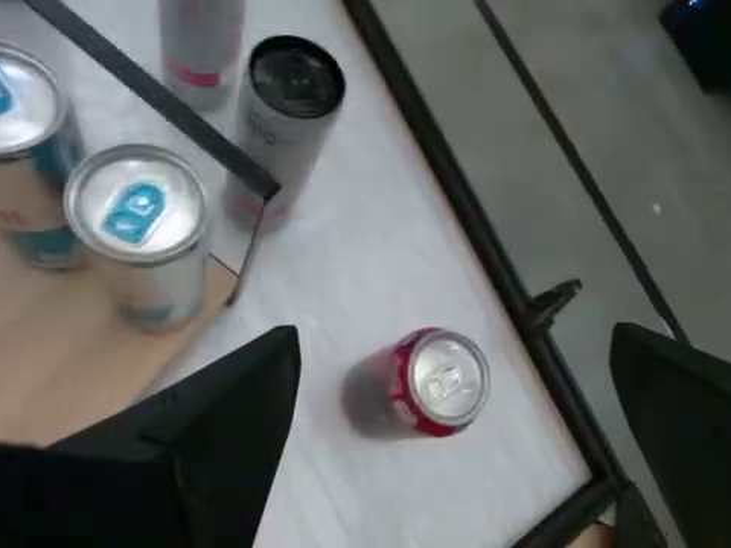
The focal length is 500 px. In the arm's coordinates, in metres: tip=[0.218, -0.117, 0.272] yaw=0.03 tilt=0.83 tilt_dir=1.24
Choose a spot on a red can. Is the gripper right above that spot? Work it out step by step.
Red can: pixel (433, 381)
Where the gripper would land: (282, 444)
Gap right in the image ≈ 0.065 m
Gap up in the image ≈ 0.028 m
Image right, in the arm's axes = (cos(yaw), sin(yaw)) = (cos(0.03), sin(0.03)) = (1.000, 0.030)
Image up, in the arm's axes = (-sin(yaw), cos(yaw)) = (-0.030, 1.000)
Move = gap right * image right + gap up * image up = 0.065 * (1.000, 0.030) + 0.028 * (-0.030, 1.000) = (0.064, 0.030) m
Goal = tip + move = (0.218, -0.117) + (0.064, 0.030) = (0.282, -0.087) m
Length of the move = sqrt(0.064^2 + 0.030^2) = 0.071 m
Lined up (within 0.02 m)? 0.071 >= 0.02, so no
